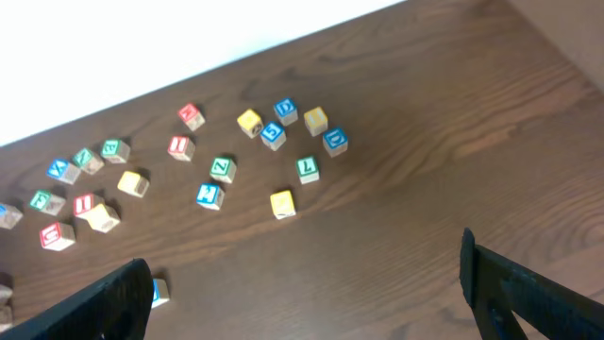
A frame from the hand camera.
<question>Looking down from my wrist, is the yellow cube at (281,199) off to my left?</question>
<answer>yep</answer>
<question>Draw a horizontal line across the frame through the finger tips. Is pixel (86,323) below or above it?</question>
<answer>below</answer>
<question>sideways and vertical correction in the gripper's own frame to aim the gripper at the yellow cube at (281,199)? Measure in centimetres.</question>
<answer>2.8 to the left / 15.9 down</answer>
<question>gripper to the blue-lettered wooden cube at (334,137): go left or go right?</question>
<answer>right</answer>
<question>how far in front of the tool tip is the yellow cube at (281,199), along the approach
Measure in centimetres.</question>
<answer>32.3</answer>
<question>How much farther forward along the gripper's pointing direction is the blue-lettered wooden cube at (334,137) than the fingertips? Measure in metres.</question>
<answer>0.393</answer>
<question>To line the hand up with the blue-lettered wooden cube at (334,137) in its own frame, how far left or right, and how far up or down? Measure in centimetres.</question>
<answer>5.4 to the right / 8.6 down</answer>
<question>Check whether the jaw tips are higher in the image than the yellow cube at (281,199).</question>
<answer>nope</answer>
